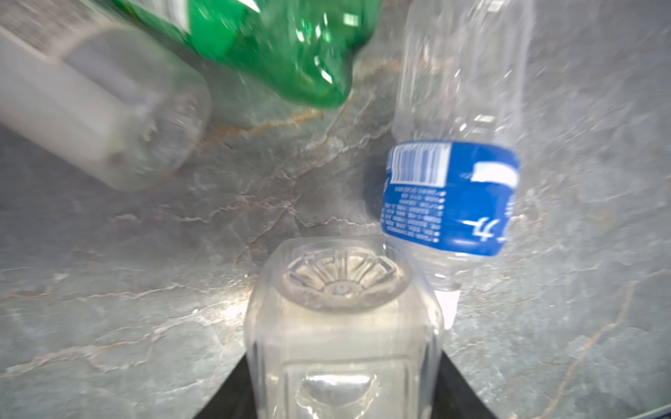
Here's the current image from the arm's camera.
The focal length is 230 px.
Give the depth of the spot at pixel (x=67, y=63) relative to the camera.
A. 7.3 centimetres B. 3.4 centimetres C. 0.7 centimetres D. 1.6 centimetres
A. 7.3 centimetres
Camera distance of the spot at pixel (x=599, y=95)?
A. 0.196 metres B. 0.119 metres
A. 0.196 metres
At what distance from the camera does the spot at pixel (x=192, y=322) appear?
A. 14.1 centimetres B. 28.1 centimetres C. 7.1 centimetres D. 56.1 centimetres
A. 14.1 centimetres
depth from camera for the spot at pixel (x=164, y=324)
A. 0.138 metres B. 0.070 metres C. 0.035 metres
A. 0.138 metres
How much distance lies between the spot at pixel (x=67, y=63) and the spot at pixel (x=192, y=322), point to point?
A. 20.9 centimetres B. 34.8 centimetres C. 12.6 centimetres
C. 12.6 centimetres
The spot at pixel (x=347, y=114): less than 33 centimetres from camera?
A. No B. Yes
B. Yes
